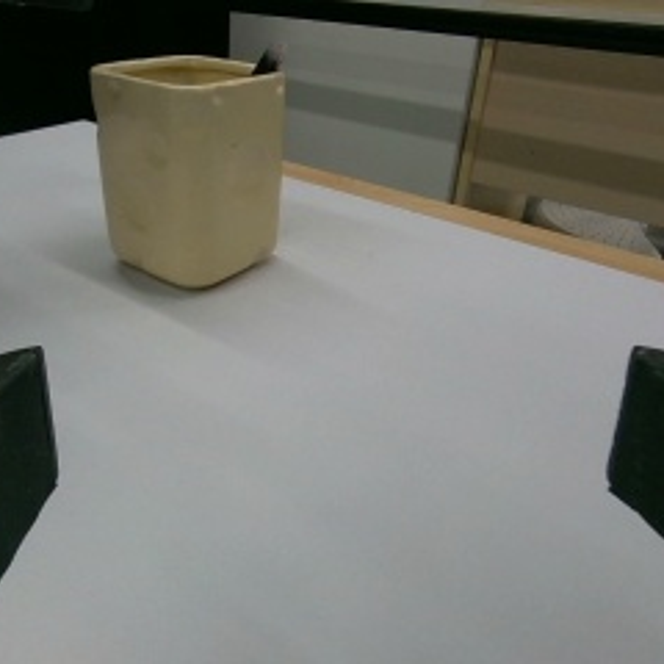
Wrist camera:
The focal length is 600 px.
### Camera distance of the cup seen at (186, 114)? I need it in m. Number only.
0.278

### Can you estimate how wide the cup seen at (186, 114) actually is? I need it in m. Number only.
0.097

